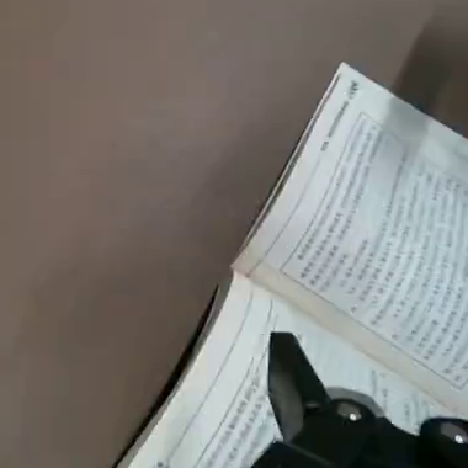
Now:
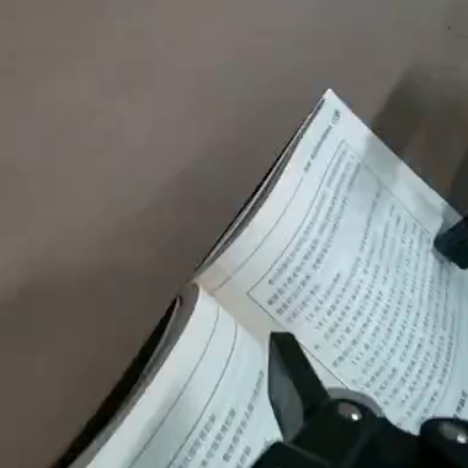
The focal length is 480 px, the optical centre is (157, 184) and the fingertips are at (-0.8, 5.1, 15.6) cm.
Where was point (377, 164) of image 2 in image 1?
[401, 128]
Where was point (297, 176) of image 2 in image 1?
[314, 157]
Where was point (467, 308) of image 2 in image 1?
out of view
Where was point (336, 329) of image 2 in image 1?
[370, 291]
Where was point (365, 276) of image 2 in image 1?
[394, 239]
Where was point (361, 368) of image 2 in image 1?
[400, 324]
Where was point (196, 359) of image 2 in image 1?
[229, 344]
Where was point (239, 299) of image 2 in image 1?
[273, 276]
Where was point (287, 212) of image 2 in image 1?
[307, 192]
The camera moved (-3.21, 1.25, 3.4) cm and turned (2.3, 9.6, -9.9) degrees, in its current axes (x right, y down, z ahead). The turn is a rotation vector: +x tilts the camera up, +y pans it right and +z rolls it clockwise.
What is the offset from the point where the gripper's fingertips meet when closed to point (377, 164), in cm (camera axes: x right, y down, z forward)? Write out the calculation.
Same point in image 1: (401, 128)
Lens distortion: small
Without the rotation = (401, 128) rotated by (-2.3, -9.6, 9.9) degrees = (311, 184)
Disparity in x = 311 - 377 = -66 px
Pixels from centre = 311 - 157 = 154 px
Depth = (focal length * move right - pixels from centre * move ahead) / disparity = (480 * (-3.21) - 154 * 3.4) / (-66) = (-1540.8 - 523.6) / (-66) = -2064.4 / (-66) = 31.3 cm
Right of the camera = (x - centre x) * depth / focal length = (377 - 157) * 31.3 / 480 = 14.3 cm
Down from the camera = (y - centre y) * depth / focal length = (164 - 184) * 31.3 / 480 = -1.3 cm
Offset = (right, down, depth) - fingertips = (14.3, -1.3, 31.3) - (-0.8, 5.1, 15.6) = (15.1, -6.4, 15.7) cm
Is that point where the fingertips would close? no
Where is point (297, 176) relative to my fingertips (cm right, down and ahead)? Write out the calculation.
Same point in image 1: (314, 157)
Lens distortion: small
Without the rotation = (314, 157) rotated by (-2.3, -9.6, 9.9) degrees = (230, 196)
Disparity in x = 230 - 297 = -67 px
Pixels from centre = 230 - 157 = 73 px
Depth = (focal length * move right - pixels from centre * move ahead) / disparity = (480 * (-3.21) - 73 * 3.4) / (-67) = (-1540.8 - 248.2) / (-67) = -1789 / (-67) = 26.7 cm
Right of the camera = (x - centre x) * depth / focal length = (297 - 157) * 26.7 / 480 = 7.8 cm
Down from the camera = (y - centre y) * depth / focal length = (176 - 184) * 26.7 / 480 = -0.4 cm
Offset = (right, down, depth) - fingertips = (7.8, -0.4, 26.7) - (-0.8, 5.1, 15.6) = (8.6, -5.5, 11.1) cm
Is that point where the fingertips would close? no
